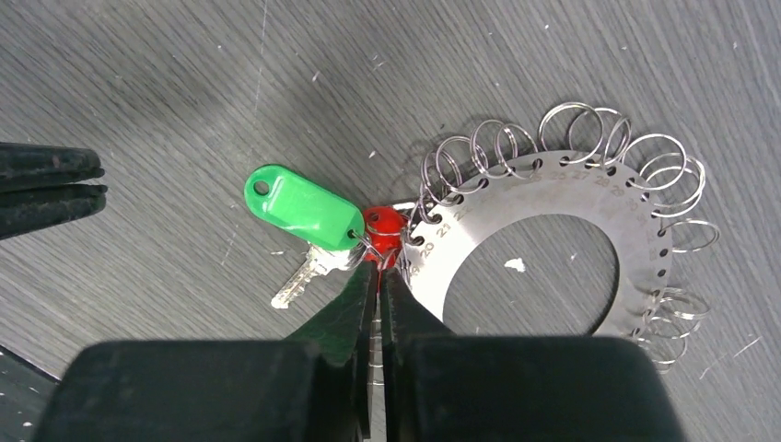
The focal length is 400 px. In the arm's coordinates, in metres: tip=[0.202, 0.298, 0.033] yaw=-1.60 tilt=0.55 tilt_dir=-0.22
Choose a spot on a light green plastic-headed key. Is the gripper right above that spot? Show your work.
Light green plastic-headed key: pixel (288, 202)
Spot straight below the gripper: (373, 255)
Gap right in the image ≈ -0.032 m
Gap up in the image ≈ 0.025 m
Image right, in the arm's axes = (cos(yaw), sin(yaw)) = (cos(-1.60), sin(-1.60)) = (-0.029, -1.000)
Image up, in the arm's axes = (-sin(yaw), cos(yaw)) = (1.000, -0.029)
Move = gap right × image right + gap up × image up = -0.032 × (-0.029, -1.000) + 0.025 × (1.000, -0.029) = (0.026, 0.031) m
Goal = tip + move = (0.202, 0.298) + (0.026, 0.031) = (0.228, 0.329) m
Distance to move = √(0.026² + 0.031²) = 0.040 m
Lined up (within 0.02 m)? 0.040 ≥ 0.02, so no
